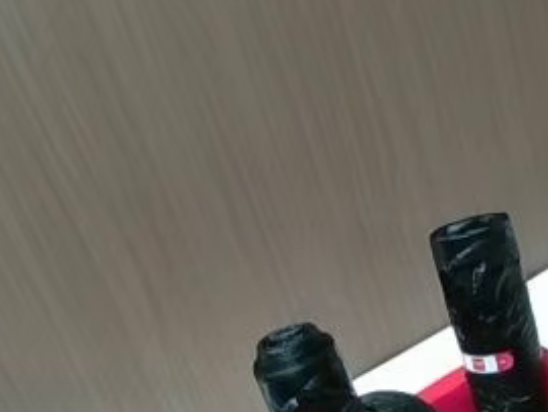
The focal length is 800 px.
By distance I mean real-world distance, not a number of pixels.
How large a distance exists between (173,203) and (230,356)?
4.87 inches

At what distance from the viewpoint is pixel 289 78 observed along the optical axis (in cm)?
57.0

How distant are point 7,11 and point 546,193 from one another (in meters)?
0.45

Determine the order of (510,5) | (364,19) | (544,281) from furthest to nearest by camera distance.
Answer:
(544,281) → (510,5) → (364,19)

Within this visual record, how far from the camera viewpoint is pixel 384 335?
2.113ft

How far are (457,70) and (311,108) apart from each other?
12.7 cm

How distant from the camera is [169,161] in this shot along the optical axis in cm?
55.3

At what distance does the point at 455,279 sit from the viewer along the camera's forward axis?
41.7 cm

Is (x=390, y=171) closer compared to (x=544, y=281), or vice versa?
(x=390, y=171)

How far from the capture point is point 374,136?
60.3cm

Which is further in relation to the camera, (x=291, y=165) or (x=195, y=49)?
(x=291, y=165)

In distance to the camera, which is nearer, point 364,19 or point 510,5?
point 364,19

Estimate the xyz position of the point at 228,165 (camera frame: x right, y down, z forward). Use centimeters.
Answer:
(-3.1, -2.9, 56.8)

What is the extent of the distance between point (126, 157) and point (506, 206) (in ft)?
1.04

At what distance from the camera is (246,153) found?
0.57 meters

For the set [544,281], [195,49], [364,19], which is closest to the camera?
[195,49]

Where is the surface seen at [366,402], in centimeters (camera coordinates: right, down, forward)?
(3.6, 7.7, 31.3)

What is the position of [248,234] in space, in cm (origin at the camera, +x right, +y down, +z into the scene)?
(-1.7, 2.0, 58.4)

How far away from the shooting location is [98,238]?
1.794 feet

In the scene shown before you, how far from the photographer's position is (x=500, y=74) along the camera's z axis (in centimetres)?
63.1

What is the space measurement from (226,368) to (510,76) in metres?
0.32

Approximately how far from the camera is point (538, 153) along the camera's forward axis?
2.168 ft

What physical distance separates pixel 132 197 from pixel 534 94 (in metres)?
0.34
